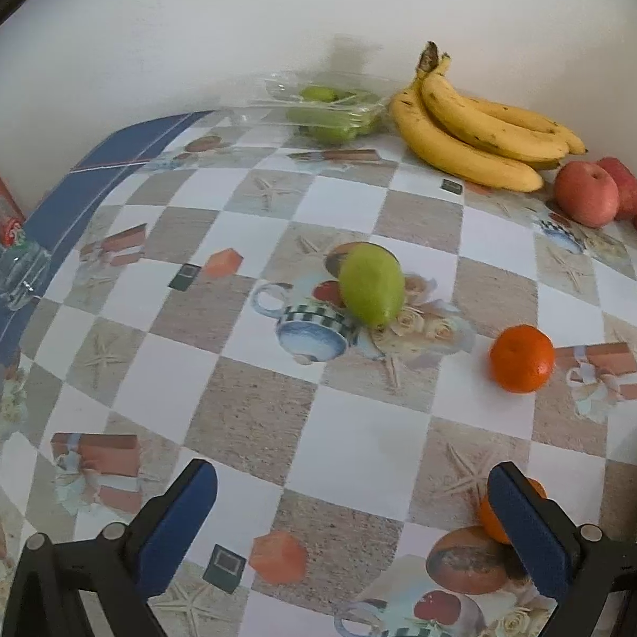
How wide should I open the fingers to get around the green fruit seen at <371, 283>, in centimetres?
4.3 cm.
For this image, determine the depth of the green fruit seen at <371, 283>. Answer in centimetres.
17.7 cm.
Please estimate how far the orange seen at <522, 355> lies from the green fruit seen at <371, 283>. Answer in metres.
0.092 m.
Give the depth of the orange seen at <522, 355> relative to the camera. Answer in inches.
6.3 in.
